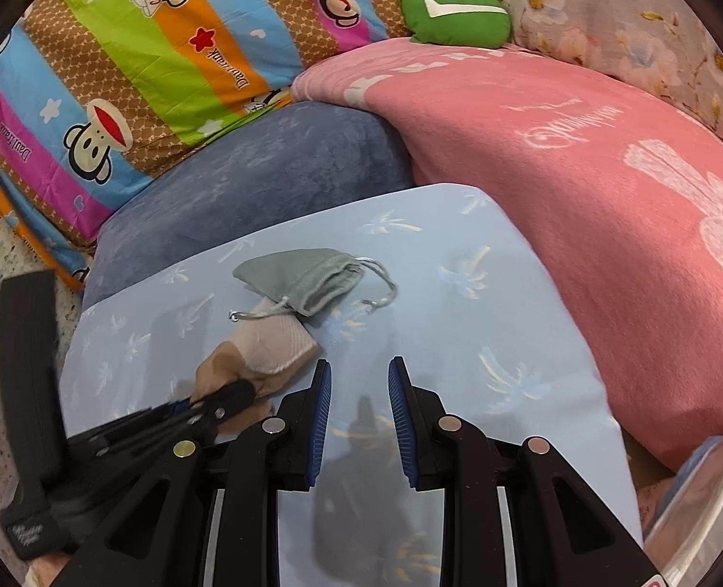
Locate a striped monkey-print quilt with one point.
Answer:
(142,49)

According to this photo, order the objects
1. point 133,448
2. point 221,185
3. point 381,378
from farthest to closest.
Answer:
point 221,185 > point 381,378 > point 133,448

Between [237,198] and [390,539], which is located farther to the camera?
[237,198]

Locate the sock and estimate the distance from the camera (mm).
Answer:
[266, 345], 174 mm

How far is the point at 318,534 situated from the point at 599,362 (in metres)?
0.338

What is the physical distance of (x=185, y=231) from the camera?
1.372 feet

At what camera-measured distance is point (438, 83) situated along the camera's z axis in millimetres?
386

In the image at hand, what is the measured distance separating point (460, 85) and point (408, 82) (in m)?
0.095

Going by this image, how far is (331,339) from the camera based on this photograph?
21.0cm

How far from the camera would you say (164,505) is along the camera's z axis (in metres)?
0.043

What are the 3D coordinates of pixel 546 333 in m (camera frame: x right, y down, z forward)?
(0.128, 0.027, 0.174)

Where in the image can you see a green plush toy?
(457, 15)

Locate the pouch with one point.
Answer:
(304,274)

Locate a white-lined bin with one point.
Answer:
(690,502)

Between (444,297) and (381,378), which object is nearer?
(381,378)

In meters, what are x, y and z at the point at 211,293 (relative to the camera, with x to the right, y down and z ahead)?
(-0.151, -0.001, 0.271)

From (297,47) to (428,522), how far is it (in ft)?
3.115

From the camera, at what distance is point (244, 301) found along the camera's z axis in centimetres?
25.3

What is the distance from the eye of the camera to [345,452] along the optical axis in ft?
0.528

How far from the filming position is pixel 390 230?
264mm

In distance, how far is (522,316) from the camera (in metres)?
0.186

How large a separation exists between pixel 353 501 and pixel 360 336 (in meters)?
0.112
